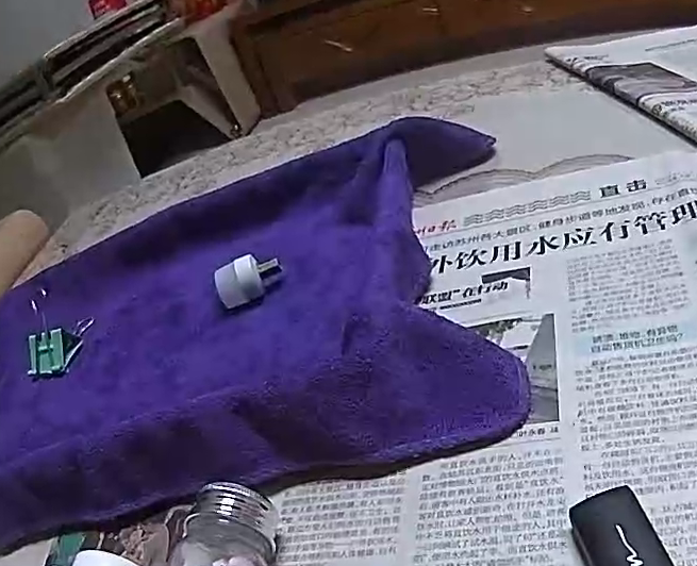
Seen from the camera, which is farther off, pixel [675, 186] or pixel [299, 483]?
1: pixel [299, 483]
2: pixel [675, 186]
2: pixel [675, 186]
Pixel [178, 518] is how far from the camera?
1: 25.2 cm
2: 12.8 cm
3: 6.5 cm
1: 25.2 cm
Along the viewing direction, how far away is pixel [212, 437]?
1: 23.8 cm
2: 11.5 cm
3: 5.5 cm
1: 23.8 cm
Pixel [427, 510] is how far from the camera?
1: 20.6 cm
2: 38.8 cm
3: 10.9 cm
1: 20.6 cm
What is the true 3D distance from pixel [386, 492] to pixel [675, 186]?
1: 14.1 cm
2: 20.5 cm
2: 20.5 cm
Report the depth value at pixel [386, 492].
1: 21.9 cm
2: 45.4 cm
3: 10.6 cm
1: 21.9 cm
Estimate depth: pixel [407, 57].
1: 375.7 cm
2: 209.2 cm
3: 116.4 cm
2: 209.2 cm
